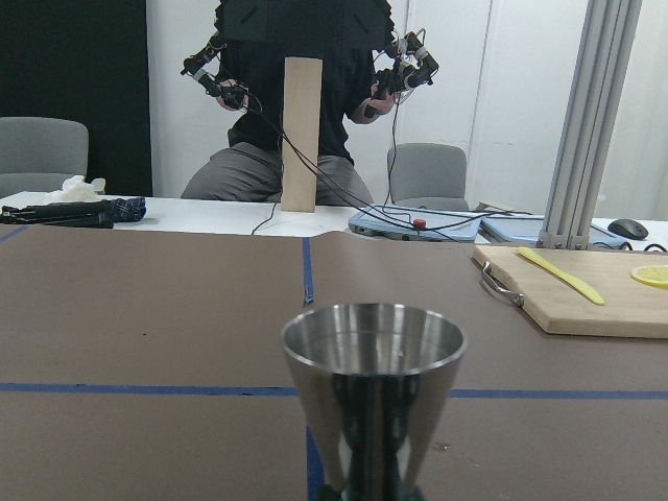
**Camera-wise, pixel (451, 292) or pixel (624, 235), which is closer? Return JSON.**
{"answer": "pixel (451, 292)"}

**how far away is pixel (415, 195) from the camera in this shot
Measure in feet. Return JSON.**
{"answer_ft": 7.3}

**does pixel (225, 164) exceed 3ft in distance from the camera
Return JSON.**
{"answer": true}

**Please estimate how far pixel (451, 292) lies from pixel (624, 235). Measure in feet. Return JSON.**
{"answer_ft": 3.2}

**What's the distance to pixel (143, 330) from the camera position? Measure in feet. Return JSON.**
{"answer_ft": 1.4}

